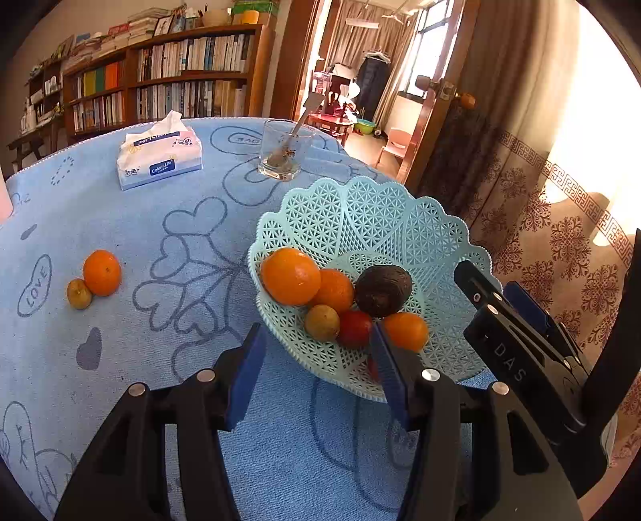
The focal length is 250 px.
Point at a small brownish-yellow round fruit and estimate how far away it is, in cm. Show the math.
Position in the image: (321, 321)
Edges: (306, 315), (338, 331)
Size in pixels = √((338 - 306)² + (331 - 315)²) = 36 px
Physical size ≈ 2.5 cm
Depth = focal length · physical size / size in pixels = 250 · 2.5 / 36 = 17.4 cm
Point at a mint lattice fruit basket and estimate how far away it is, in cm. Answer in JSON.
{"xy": [352, 227], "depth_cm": 25.6}
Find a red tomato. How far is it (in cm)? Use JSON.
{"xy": [355, 322], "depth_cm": 17.5}
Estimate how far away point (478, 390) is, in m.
0.066
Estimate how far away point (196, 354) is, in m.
0.154
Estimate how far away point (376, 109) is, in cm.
378.5
